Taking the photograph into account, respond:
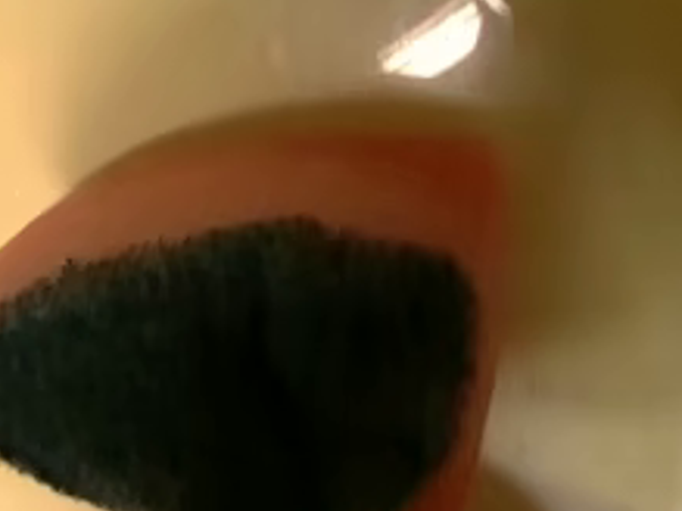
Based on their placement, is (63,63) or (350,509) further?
(63,63)

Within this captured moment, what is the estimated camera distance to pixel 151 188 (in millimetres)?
104

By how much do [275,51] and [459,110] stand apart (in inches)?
0.75

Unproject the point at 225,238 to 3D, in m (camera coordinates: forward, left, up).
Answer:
(0.085, 0.010, 0.001)

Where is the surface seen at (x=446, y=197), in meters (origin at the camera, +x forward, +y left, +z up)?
(0.101, -0.010, 0.006)

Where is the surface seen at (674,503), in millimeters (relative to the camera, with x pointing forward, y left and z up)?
(109, -35, -26)

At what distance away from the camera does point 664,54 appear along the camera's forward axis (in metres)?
0.094

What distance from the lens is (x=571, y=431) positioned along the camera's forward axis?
108 mm

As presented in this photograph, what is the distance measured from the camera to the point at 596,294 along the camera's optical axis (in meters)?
0.103

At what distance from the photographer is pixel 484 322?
0.341 feet

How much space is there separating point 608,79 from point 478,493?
4.6 cm

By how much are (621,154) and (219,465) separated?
48mm

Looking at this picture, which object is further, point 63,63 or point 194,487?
point 63,63

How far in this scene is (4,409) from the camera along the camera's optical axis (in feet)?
0.296

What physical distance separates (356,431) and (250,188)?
28 mm

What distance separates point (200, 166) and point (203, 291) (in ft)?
0.082

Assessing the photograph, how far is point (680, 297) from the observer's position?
0.102 meters

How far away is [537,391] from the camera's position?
10.7cm

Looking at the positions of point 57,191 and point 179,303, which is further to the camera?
point 57,191

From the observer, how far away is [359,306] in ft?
0.284
